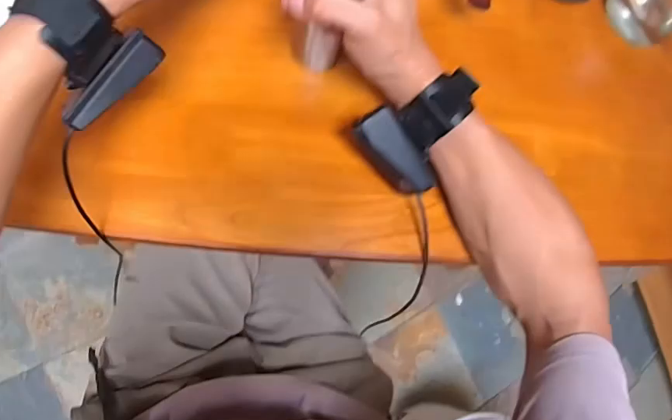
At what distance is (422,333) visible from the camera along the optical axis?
1.106 m

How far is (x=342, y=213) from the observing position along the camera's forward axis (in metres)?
0.375

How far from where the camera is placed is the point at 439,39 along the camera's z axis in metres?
0.427

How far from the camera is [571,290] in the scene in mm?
315

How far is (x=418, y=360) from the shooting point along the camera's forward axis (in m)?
1.078

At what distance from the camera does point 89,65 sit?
0.224 meters

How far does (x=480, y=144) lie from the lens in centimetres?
33.6

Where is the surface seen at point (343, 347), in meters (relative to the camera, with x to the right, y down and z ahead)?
(0.012, 0.158, 0.540)

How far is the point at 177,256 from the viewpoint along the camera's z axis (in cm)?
47.0

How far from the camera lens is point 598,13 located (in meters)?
0.469
